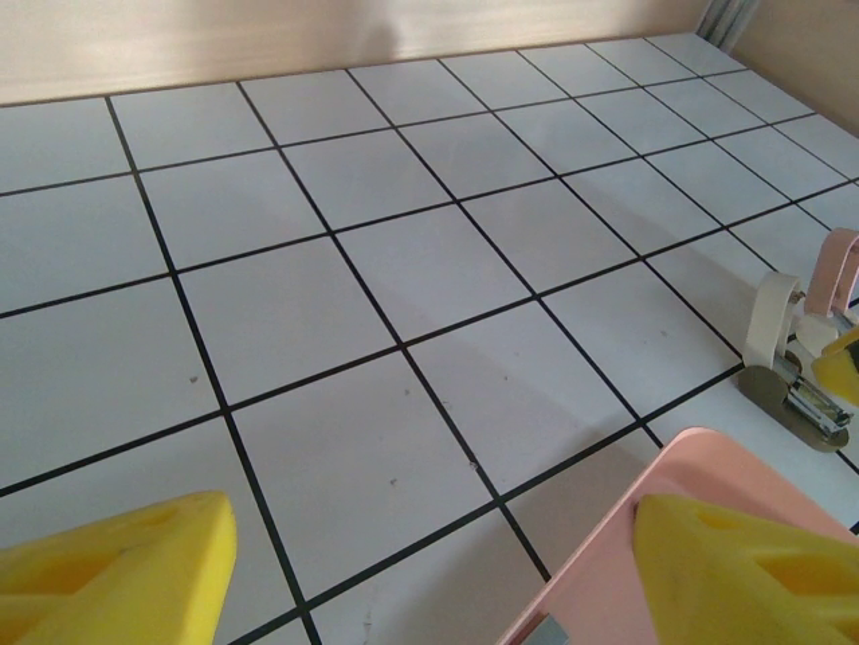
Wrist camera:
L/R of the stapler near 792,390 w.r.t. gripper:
Right
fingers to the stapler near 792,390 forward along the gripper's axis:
0.188m
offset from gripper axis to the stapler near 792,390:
0.208m to the right and 0.096m down
